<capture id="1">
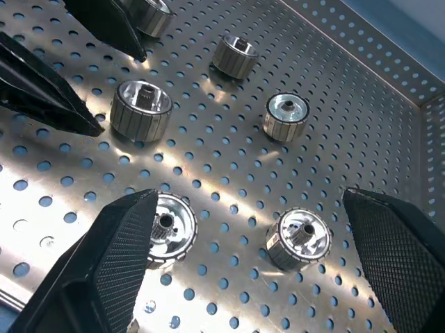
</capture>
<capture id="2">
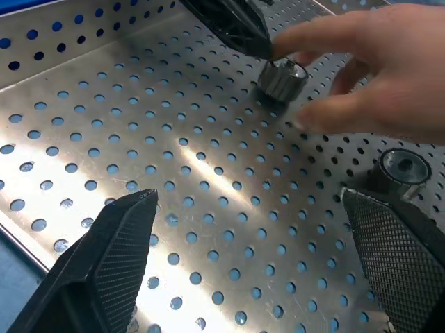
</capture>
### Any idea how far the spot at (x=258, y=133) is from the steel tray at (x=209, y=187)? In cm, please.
6.5 centimetres

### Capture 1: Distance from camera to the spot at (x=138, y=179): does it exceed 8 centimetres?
yes

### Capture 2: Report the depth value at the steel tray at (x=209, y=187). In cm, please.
18.2 centimetres

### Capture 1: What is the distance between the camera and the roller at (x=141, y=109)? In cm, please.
17.3 centimetres

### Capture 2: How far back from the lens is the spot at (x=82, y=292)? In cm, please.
5.5 centimetres

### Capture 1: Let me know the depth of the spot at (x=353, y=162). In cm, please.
29.3 centimetres

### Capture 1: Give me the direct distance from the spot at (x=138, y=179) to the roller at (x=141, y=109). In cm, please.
4.6 centimetres

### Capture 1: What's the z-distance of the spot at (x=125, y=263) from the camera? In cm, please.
7.3 centimetres

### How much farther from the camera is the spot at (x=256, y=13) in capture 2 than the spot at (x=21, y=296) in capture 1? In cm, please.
6.1 centimetres

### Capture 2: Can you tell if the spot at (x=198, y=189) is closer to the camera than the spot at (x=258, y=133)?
yes

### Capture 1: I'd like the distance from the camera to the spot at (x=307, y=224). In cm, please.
18.5 centimetres

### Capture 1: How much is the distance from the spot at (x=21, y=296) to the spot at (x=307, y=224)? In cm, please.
16.4 centimetres

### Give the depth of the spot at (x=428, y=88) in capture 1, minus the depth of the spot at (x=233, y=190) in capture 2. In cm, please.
21.0 centimetres

